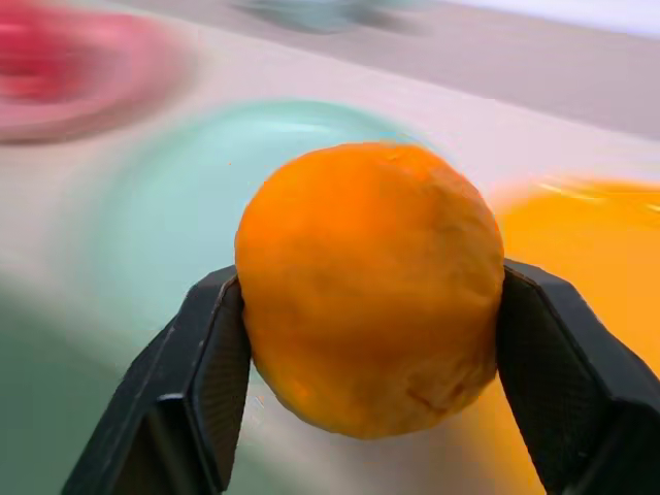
A gripper closing on the orange fruit at <368, 301> needs an opening of about fifty-two millimetres.
Along the camera's viewing axis, the orange fruit at <368, 301> is seventy-one millimetres out.
